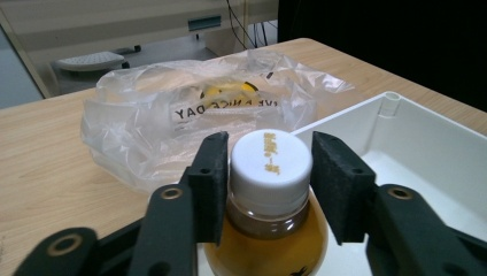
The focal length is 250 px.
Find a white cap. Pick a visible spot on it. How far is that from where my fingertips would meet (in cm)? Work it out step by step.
Where the fingertips would meet: at (265, 154), depth ≈ 11.4 cm
White cap: at (271, 163), depth ≈ 8.0 cm
Forward = object depth - fingertip depth = 8.0 - 11.4 = -3.4 cm
Right of the fingertips ≈ -0.1 cm
Down from the fingertips ≈ 0.1 cm
Total distance = √(forward² + right² + down²) = √((-3.4)² + (-0.1)² + 0.1²) = 3.4 cm
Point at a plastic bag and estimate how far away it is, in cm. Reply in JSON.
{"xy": [254, 84], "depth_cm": 38.6}
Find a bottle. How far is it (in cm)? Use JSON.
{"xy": [275, 232], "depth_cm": 8.2}
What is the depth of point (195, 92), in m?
0.360
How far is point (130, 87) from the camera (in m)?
0.316
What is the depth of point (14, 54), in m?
1.072
